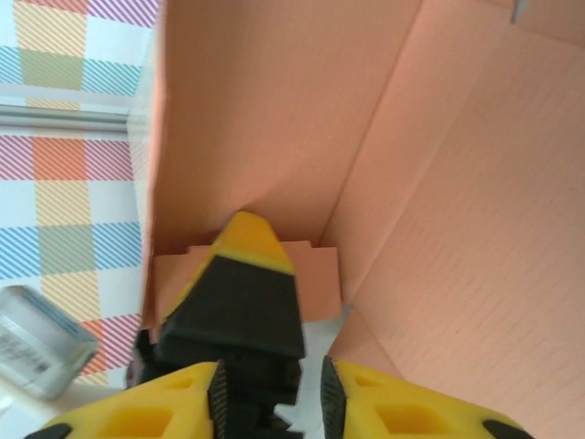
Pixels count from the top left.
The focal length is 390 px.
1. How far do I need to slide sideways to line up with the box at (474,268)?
right: 7.7 centimetres
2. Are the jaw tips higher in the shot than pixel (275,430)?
yes
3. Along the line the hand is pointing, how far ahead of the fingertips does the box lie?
5.8 centimetres
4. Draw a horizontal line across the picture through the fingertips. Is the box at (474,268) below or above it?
above
